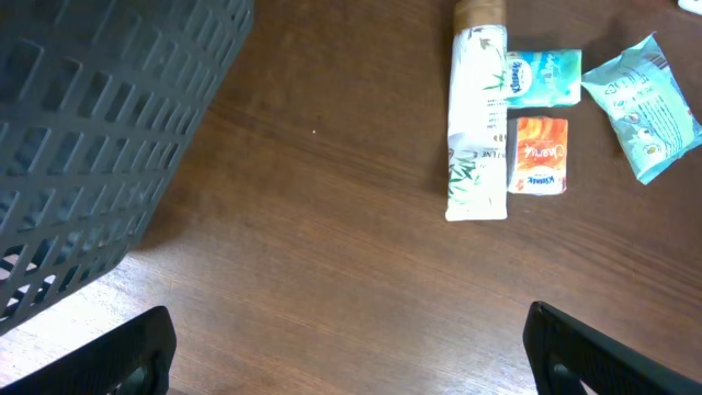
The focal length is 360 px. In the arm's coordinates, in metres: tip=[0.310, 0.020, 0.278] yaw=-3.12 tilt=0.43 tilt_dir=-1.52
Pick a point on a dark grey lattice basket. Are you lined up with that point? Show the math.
Dark grey lattice basket: at (115, 65)
Going straight down, the gripper lands at: (355, 222)
Error right in the image ≈ -0.136 m
Error up in the image ≈ 0.104 m
Image right, in the arm's axes = (cos(yaw), sin(yaw)) = (cos(-3.12), sin(-3.12)) = (-1.000, -0.022)
Image up, in the arm's axes = (-sin(yaw), cos(yaw)) = (0.022, -1.000)
Move = error right × image right + error up × image up = -0.136 × (-1.000, -0.022) + 0.104 × (0.022, -1.000) = (0.138, -0.101) m
Goal = tip + move = (0.310, 0.020) + (0.138, -0.101) = (0.448, -0.081) m
Distance to move = √(0.138² + (-0.101)²) = 0.171 m
Lined up (within 0.02 m)? 0.171 ≥ 0.02, so no
